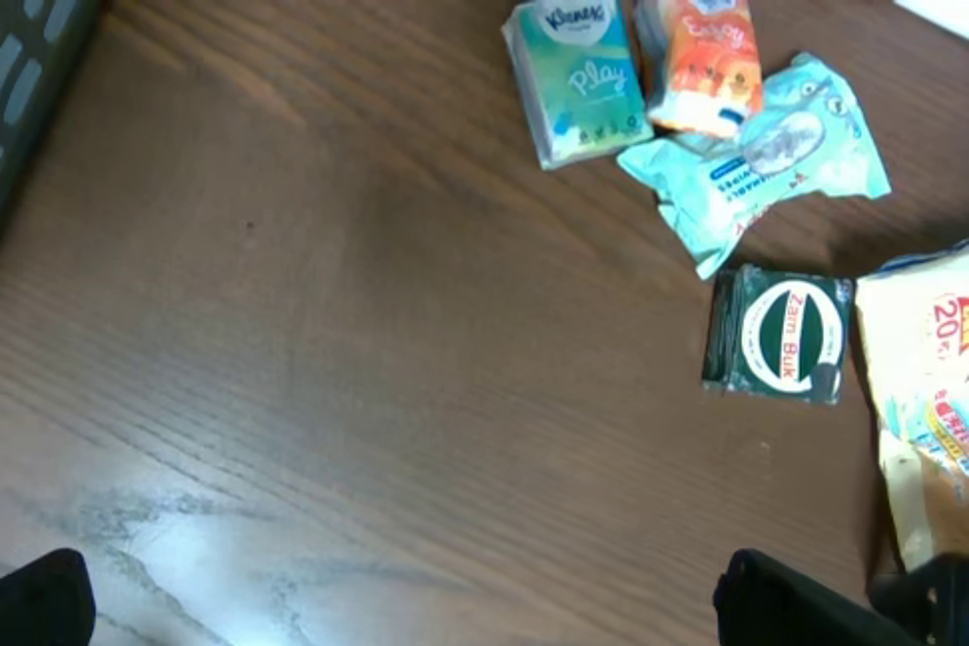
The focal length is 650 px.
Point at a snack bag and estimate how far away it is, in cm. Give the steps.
Position in the image: (698, 40)
Endpoints: (650, 72), (757, 64)
Size in the image = sqrt((757 - 650)^2 + (72 - 64)^2) = 107 px
Real size ≈ 4.7 cm
Distance from the camera = focal length * real size / size in the image = 650 * 4.7 / 107 = 28.6 cm
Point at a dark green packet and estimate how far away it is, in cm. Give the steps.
Position in the image: (782, 310)
Endpoints: (711, 324), (843, 343)
Size in the image = sqrt((843 - 711)^2 + (343 - 324)^2) = 133 px
Real size ≈ 6.5 cm
Distance from the camera = focal length * real size / size in the image = 650 * 6.5 / 133 = 31.8 cm
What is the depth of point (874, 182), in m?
0.313
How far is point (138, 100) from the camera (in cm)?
30.4
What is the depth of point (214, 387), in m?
0.312
